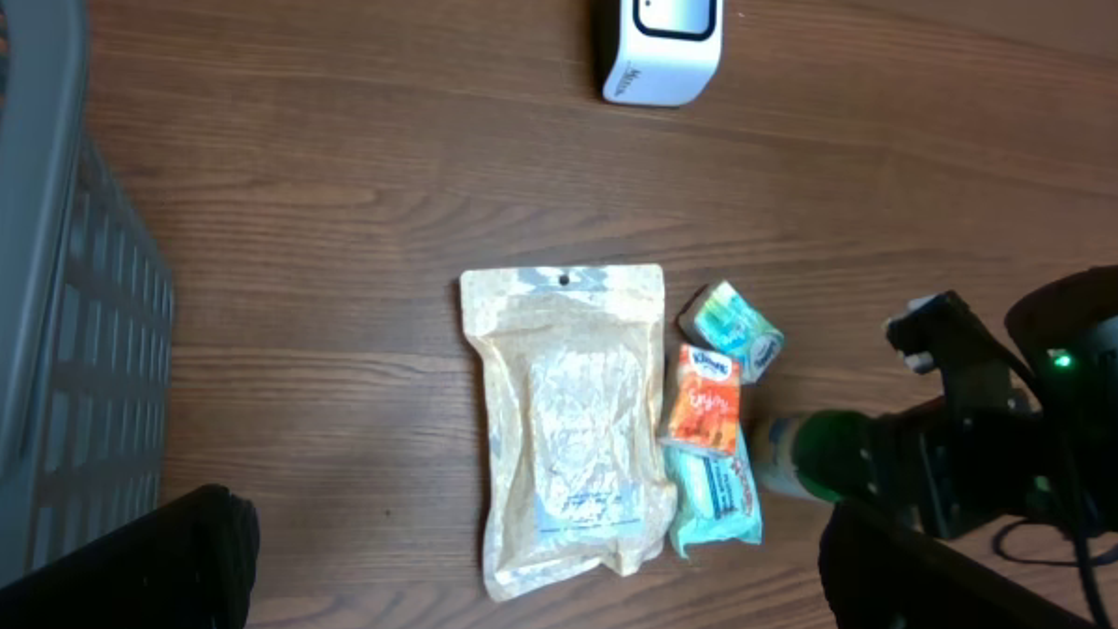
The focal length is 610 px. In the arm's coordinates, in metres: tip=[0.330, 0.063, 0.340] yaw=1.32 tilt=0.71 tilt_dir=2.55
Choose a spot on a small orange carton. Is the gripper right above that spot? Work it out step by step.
Small orange carton: pixel (702, 428)
Going straight down, the gripper lands at: (393, 452)
Gap right in the picture ≈ 0.214 m
Gap up in the picture ≈ 0.018 m
Picture right, in the arm's axes = (cos(yaw), sin(yaw)) = (cos(1.32), sin(1.32)) = (0.248, 0.969)
Picture up, in the arm's axes = (-sin(yaw), cos(yaw)) = (-0.969, 0.248)
Move = gap right · picture right + gap up · picture up = 0.214 · (0.248, 0.969) + 0.018 · (-0.969, 0.248) = (0.036, 0.212) m
Goal = tip + move = (0.330, 0.063) + (0.036, 0.212) = (0.366, 0.275) m
Length of the move = √(0.036² + 0.212²) = 0.215 m
Lined up (within 0.02 m)? 0.215 ≥ 0.02, so no
